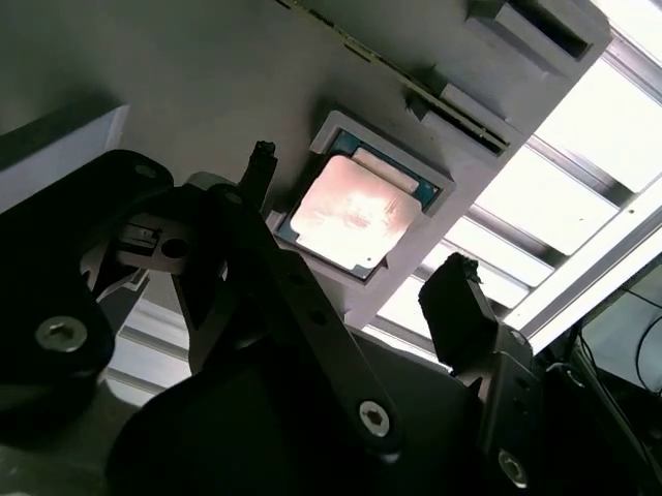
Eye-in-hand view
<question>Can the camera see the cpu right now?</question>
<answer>Yes.</answer>
